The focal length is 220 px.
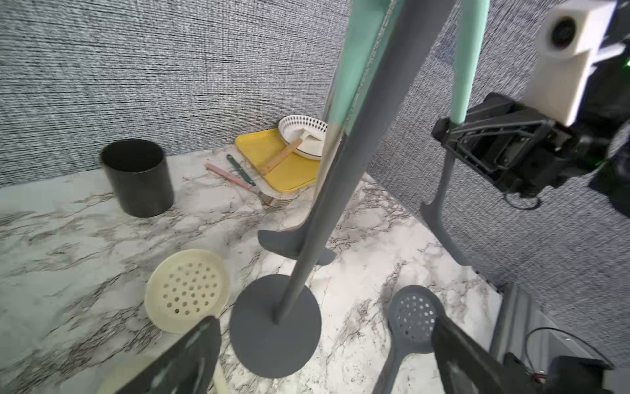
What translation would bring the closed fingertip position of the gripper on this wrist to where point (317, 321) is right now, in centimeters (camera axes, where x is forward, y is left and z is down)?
(25.6, 0.7, 13.0)

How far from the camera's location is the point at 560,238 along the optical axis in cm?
47.3

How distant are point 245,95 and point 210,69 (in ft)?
0.316

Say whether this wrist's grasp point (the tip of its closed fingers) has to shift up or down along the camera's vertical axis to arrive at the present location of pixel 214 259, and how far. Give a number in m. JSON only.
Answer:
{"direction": "down", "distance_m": 0.031}

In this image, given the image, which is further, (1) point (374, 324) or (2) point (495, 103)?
(1) point (374, 324)

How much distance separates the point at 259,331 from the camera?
31.5 centimetres

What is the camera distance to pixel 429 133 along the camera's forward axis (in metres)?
0.586

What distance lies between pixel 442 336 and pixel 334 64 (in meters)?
0.741

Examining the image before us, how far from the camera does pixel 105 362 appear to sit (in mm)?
251

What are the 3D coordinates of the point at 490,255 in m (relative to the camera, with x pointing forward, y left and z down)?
(0.577, -0.441, 0.135)

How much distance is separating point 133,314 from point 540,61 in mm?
512

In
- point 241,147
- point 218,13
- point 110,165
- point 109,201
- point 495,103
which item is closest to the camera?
point 495,103

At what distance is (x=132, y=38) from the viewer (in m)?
0.359

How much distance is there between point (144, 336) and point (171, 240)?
5.16 inches

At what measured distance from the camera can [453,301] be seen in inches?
18.17

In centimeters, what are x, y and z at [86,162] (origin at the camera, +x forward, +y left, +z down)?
(40.8, 43.7, -6.7)

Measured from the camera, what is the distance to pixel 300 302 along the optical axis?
0.361m

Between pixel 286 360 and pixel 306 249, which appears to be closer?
pixel 306 249

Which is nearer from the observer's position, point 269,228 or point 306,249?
point 306,249

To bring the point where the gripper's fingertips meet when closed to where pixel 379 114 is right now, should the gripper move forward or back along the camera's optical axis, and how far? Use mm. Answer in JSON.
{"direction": "forward", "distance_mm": 19}

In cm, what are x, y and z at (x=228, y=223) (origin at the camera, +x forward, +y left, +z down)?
(41.3, 17.6, 4.0)

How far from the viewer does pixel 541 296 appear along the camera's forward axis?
0.523 metres

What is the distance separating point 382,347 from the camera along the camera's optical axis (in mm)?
358

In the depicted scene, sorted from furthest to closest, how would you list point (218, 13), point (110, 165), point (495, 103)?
point (218, 13)
point (110, 165)
point (495, 103)

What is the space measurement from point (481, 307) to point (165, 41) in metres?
0.790

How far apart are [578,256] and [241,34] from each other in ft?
2.727

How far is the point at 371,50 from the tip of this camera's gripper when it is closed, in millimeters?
140
